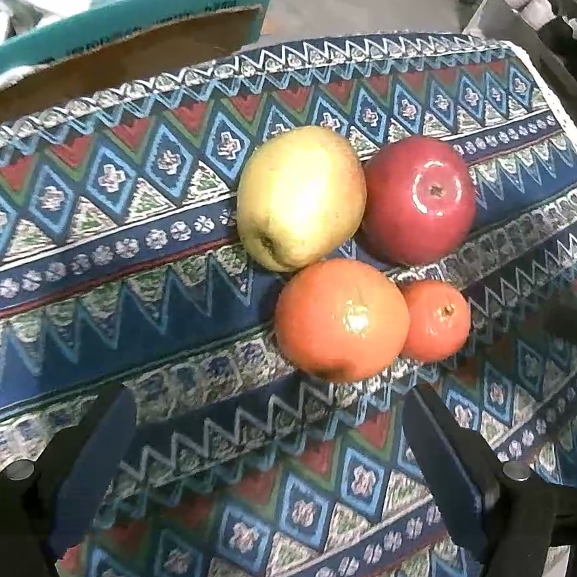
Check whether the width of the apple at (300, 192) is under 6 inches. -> yes
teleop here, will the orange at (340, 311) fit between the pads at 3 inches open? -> yes
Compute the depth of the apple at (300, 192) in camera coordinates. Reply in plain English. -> In this image, the depth of the apple at (300, 192) is roughly 6.7 inches.
